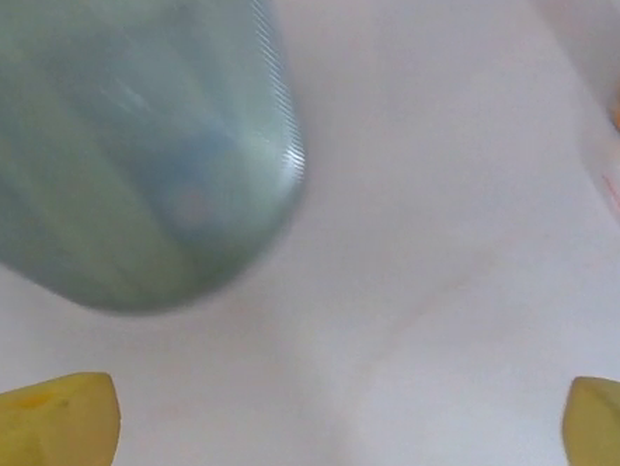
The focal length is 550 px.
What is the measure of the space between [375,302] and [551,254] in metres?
0.113

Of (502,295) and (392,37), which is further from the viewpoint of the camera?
(392,37)

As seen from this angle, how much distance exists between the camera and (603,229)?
0.335 m

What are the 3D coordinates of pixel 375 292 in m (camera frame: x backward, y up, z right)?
(-0.346, -0.037, 0.041)

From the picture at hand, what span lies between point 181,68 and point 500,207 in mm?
229

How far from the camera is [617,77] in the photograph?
0.389 m

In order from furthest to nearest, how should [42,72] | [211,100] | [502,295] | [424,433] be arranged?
[502,295] > [424,433] > [211,100] > [42,72]

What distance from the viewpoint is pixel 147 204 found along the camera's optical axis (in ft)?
0.854

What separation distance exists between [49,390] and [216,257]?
245mm

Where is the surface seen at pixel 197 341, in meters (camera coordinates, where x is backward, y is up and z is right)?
(-0.353, -0.068, -0.071)

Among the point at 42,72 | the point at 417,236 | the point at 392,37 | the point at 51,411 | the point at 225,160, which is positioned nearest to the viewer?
the point at 51,411

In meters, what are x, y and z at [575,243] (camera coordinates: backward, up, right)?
(-0.335, -0.007, 0.165)

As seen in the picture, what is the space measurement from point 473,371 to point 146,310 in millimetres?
207

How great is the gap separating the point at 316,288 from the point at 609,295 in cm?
17.5

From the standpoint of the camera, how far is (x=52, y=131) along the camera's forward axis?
202mm

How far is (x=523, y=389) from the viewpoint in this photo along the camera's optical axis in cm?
30.2

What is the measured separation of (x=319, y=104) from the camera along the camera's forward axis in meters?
0.428

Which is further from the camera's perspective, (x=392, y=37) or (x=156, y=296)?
(x=392, y=37)

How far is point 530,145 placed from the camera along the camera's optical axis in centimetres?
37.4

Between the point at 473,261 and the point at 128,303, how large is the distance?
0.218 m

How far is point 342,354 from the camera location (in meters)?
0.331

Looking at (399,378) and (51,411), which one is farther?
(399,378)

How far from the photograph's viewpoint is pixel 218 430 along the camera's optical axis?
1.065ft
